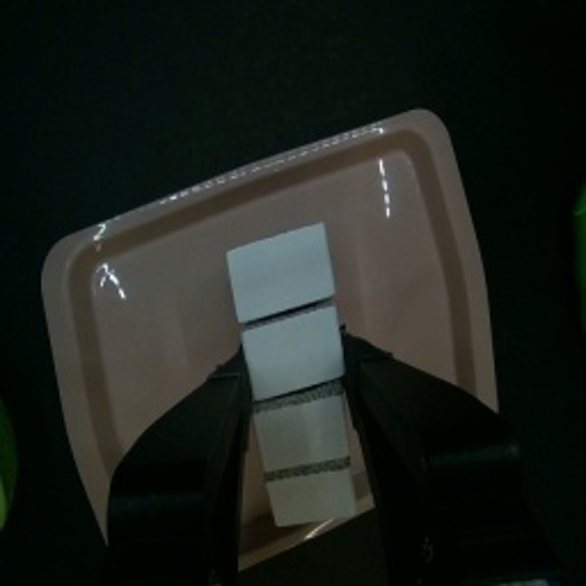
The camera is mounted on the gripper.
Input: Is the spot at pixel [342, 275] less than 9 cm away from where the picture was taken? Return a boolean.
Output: false
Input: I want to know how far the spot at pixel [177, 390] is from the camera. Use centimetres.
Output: 20.2 cm
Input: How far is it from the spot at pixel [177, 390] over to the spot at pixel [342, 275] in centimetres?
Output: 10.6 cm
